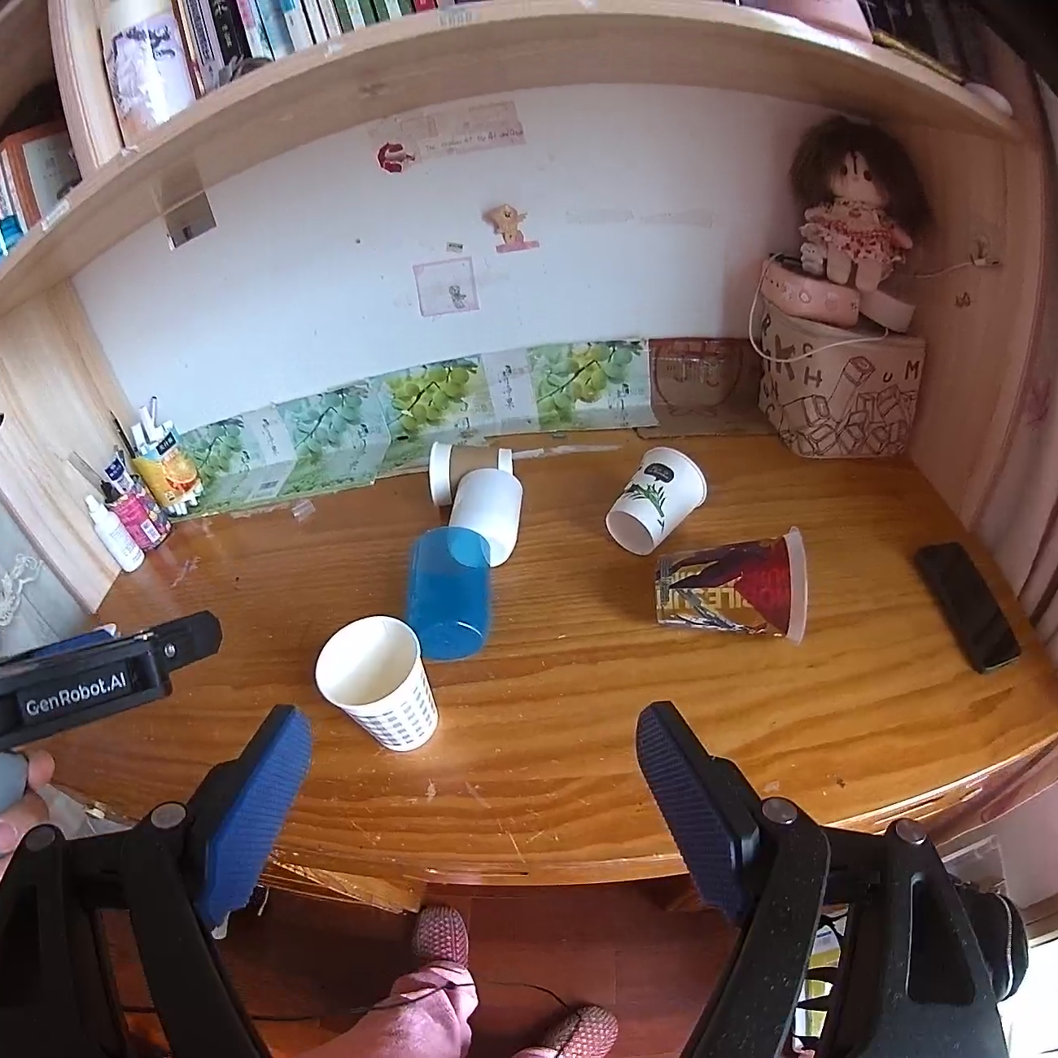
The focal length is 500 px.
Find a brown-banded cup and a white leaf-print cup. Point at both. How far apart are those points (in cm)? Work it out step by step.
Brown-banded cup: at (455, 473), depth: about 50.8 cm
White leaf-print cup: at (656, 498), depth: about 41.4 cm
Offset across the image: about 18.2 cm
Depth offset = 50.8 - 41.4 = 9.4 cm
Total distance = sqrt(offset across the image^2 + depth offset^2) = sqrt(18.2^2 + 9.4^2) = 20.5 cm
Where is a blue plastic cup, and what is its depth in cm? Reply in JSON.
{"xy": [448, 590], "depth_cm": 39.3}
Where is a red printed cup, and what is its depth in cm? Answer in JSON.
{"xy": [736, 588], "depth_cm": 32.1}
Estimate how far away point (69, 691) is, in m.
0.10
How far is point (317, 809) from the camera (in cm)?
33.3
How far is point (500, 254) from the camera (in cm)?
50.3
